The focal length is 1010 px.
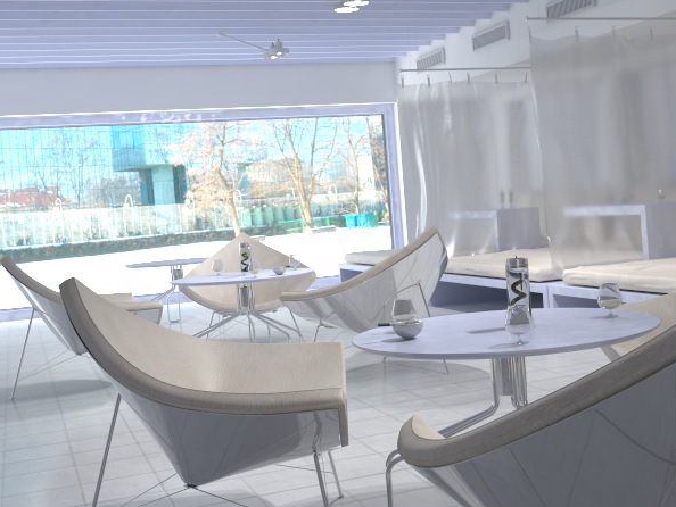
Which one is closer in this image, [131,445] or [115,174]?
[131,445]

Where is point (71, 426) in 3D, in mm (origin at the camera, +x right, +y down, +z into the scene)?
(-1181, 771, 4646)

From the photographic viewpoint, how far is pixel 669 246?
652cm

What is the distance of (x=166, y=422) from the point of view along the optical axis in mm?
2439

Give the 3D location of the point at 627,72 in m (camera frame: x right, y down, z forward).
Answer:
(1.88, -1.18, 6.38)

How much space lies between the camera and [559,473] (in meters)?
1.49

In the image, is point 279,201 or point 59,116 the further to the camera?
point 279,201

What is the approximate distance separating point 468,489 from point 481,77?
26.8ft

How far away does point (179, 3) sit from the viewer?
7706 mm

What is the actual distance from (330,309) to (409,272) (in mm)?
439

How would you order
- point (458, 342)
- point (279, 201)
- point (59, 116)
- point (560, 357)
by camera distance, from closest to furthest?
point (458, 342) → point (560, 357) → point (59, 116) → point (279, 201)

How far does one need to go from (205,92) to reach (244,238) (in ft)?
12.6

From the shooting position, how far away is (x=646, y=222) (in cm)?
646

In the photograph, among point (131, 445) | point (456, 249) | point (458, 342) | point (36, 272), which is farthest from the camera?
point (36, 272)

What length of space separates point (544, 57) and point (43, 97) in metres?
5.76

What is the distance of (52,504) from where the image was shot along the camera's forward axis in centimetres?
339

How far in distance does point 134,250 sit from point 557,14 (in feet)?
20.8

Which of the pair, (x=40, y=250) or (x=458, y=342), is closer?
(x=458, y=342)

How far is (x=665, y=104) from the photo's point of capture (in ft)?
21.3

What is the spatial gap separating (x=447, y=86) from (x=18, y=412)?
182 inches

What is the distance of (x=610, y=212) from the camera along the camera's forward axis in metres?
6.36

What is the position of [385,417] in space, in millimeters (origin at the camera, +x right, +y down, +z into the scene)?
(199, 684, 4221)

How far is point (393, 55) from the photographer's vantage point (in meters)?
10.8
